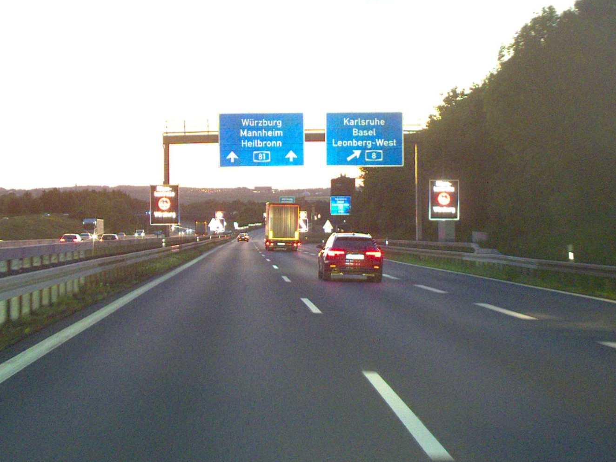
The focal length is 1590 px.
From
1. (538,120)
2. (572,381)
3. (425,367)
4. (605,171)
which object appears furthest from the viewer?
(605,171)

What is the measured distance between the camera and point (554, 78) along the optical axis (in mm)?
70900

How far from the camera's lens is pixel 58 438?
1122cm

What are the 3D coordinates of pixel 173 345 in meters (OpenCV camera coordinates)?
(-1.66, 1.40, 19.64)

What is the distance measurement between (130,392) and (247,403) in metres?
1.26

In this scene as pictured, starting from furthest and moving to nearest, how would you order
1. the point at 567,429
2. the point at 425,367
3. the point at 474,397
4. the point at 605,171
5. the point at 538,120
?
the point at 605,171
the point at 538,120
the point at 425,367
the point at 474,397
the point at 567,429

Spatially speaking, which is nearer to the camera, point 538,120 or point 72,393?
point 72,393

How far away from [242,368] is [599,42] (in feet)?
187

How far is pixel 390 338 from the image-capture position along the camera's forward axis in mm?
21455

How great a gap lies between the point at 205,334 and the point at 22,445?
10947 mm

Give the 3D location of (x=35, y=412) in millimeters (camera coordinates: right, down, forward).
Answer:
(-2149, 1423, 12519)

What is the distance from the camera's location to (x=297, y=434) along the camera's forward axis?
1155 centimetres

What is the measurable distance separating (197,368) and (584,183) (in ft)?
203

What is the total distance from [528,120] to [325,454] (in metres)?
61.9

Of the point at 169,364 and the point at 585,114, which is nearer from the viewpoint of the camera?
the point at 169,364

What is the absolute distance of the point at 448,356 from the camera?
743 inches

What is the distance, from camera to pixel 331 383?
49.8 ft

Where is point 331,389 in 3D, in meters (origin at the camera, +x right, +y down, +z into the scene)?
(0.21, 1.46, 14.83)

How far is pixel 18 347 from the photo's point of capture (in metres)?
19.5

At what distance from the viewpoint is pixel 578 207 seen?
72.1m

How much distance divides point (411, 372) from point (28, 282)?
800 cm

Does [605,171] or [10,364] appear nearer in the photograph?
[10,364]

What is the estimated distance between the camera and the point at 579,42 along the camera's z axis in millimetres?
70956
